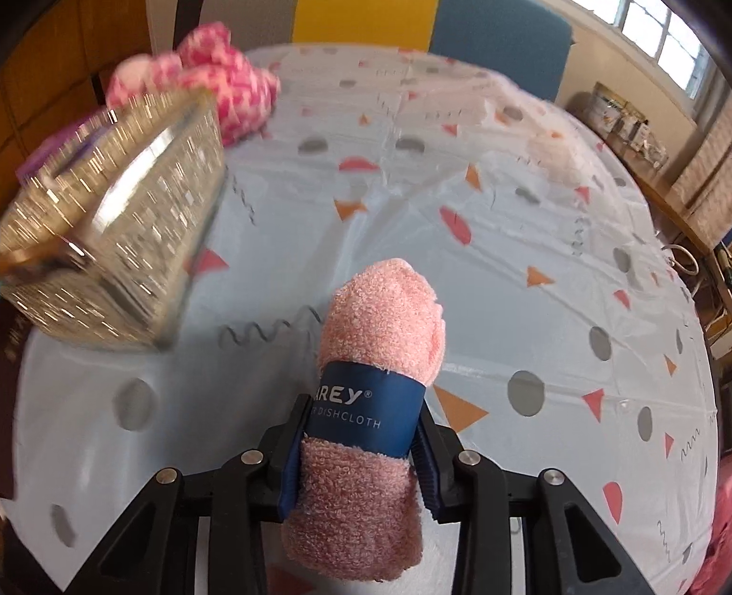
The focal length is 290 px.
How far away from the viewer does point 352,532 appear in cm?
6.5

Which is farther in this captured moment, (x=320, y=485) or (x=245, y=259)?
(x=245, y=259)

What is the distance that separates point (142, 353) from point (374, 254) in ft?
0.574

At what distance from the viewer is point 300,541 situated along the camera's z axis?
66 mm

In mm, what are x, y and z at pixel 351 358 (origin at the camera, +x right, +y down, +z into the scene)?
(-5, 20, 93)

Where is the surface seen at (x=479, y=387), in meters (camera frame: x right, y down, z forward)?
(0.071, 0.055, 0.165)

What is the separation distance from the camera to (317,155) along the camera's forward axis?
0.876 ft

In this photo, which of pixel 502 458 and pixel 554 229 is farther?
pixel 554 229

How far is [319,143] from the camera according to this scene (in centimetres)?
28.0

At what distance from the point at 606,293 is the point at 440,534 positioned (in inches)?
10.62

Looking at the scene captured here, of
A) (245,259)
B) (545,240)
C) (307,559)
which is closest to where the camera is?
(307,559)

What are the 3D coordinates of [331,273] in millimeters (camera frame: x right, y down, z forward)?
(-23, -16, 195)

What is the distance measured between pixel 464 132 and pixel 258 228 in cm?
28.1

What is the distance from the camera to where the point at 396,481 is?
0.076m

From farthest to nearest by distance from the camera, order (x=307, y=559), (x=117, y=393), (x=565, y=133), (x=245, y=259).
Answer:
(x=565, y=133), (x=245, y=259), (x=117, y=393), (x=307, y=559)

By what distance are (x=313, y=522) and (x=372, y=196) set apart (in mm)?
232

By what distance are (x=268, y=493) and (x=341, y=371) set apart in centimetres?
4.5

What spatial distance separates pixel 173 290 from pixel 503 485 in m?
0.176

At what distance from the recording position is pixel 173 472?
0.193 ft

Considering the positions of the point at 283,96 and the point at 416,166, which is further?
the point at 283,96

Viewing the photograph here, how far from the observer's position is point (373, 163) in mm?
267

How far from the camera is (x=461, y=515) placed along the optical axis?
0.059 meters

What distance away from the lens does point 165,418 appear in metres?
0.128
